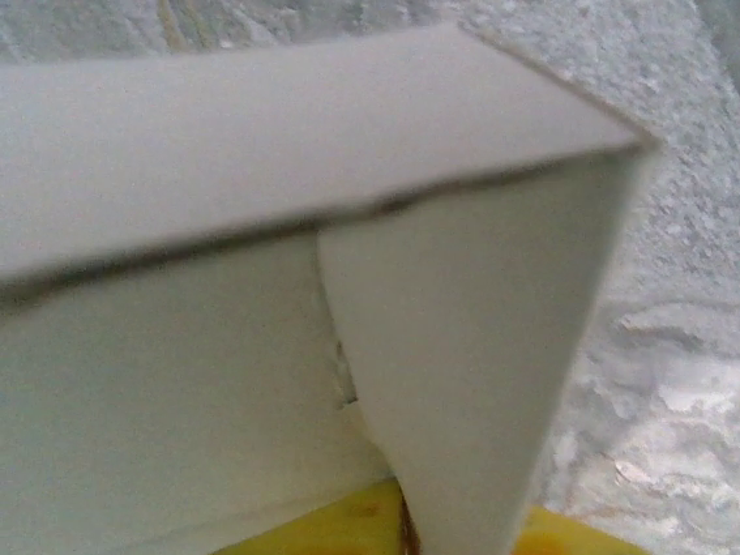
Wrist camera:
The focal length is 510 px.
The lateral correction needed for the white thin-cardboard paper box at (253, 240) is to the left.
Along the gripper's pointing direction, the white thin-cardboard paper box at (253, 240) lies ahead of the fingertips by 1.0in.
